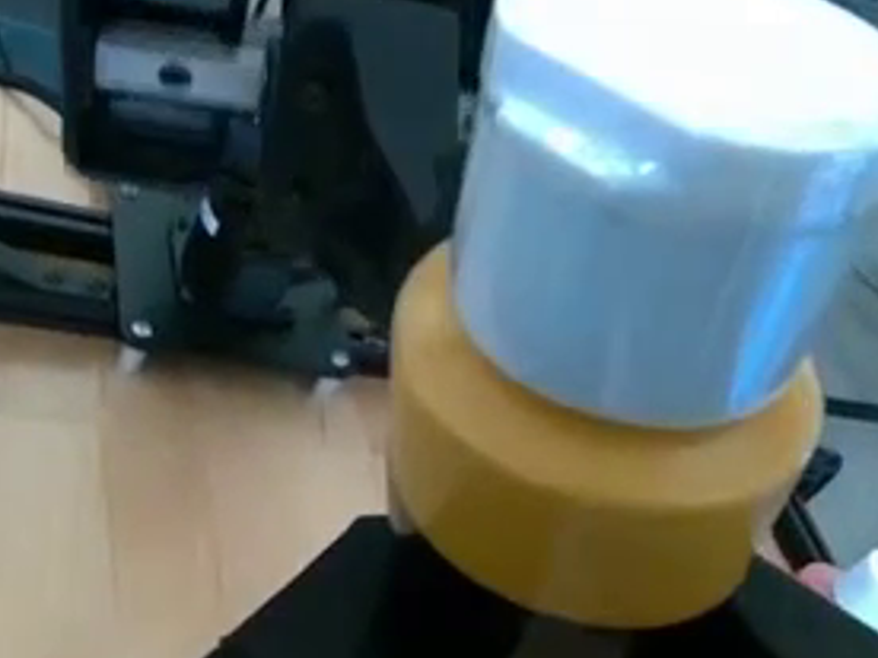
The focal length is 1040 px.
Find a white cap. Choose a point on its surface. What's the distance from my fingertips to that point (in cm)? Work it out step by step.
Where the fingertips would meet: at (540, 562), depth ≈ 10.9 cm
White cap: at (704, 109), depth ≈ 5.9 cm
Forward = object depth - fingertip depth = 5.9 - 10.9 = -5.0 cm
Right of the fingertips ≈ 0.5 cm
Down from the fingertips ≈ -3.4 cm
Distance = sqrt(forward^2 + right^2 + down^2) = sqrt((-5.0)^2 + 0.5^2 + (-3.4)^2) = 6.1 cm
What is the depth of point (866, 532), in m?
2.331
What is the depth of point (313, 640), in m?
0.076
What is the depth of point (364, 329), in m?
0.588
